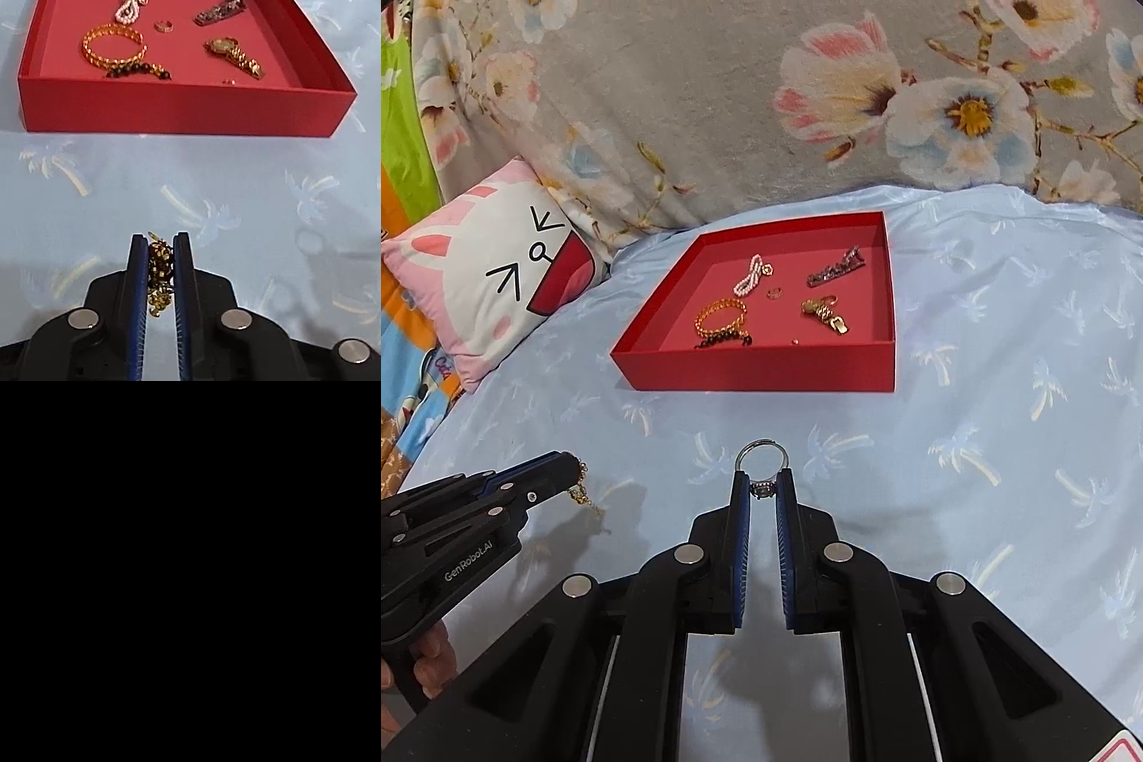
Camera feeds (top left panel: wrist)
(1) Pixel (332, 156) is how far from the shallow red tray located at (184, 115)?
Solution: 4.9 inches
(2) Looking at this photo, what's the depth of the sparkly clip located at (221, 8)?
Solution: 14.8 inches
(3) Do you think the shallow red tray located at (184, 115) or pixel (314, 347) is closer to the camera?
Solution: pixel (314, 347)
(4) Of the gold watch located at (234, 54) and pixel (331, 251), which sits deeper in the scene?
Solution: the gold watch located at (234, 54)
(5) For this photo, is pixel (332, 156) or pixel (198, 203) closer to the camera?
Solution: pixel (198, 203)
